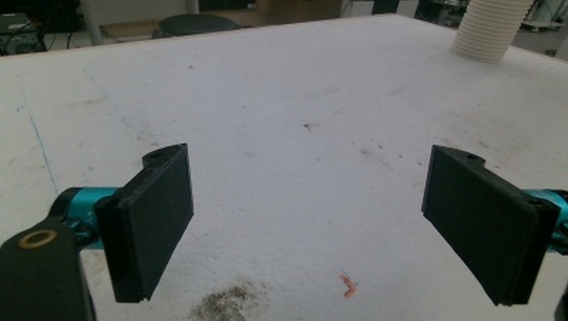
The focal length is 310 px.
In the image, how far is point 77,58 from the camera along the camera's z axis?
12.37 inches

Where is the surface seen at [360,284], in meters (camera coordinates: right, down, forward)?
(0.035, 0.057, 0.142)

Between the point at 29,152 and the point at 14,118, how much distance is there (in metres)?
0.050

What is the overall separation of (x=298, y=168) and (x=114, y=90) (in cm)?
18.3

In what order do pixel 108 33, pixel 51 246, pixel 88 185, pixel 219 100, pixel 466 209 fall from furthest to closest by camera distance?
pixel 108 33
pixel 219 100
pixel 88 185
pixel 466 209
pixel 51 246

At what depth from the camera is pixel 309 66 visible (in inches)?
14.22

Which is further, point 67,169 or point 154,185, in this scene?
point 67,169

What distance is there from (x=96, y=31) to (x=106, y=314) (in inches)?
68.93

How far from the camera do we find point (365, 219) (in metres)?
0.175

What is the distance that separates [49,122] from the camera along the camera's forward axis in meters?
0.219

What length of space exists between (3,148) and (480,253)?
25.7cm

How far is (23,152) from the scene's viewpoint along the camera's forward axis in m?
0.192

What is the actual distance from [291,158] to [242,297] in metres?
0.104

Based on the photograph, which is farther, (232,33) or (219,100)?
(232,33)

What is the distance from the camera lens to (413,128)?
10.42 inches

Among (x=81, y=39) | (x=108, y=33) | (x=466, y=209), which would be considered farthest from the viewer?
(x=81, y=39)

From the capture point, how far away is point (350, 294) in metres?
0.138

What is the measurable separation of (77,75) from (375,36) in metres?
0.425

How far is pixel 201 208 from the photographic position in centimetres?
16.9

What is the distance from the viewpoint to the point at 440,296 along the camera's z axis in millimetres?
141

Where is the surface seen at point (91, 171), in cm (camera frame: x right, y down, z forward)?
(-11.6, 0.6, 18.4)

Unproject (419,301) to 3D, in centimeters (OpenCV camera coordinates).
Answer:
(6.0, 6.3, 13.8)

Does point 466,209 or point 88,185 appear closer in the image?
point 466,209
